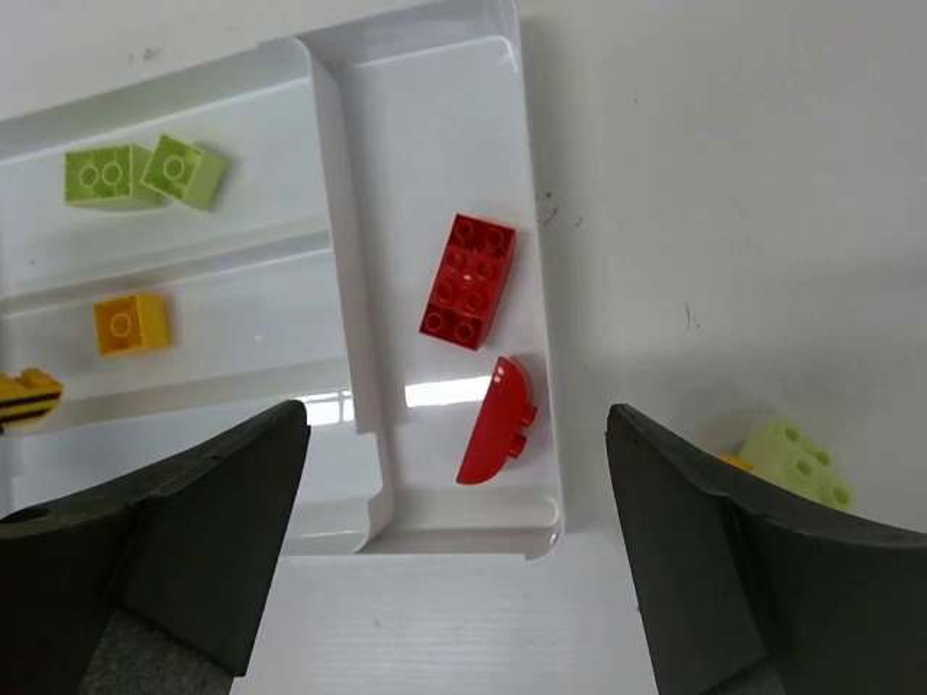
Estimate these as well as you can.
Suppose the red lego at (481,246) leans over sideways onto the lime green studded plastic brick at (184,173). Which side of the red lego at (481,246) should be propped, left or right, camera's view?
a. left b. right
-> a. left
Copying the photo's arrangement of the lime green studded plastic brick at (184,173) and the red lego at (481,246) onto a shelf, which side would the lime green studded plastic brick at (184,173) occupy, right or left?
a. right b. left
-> b. left
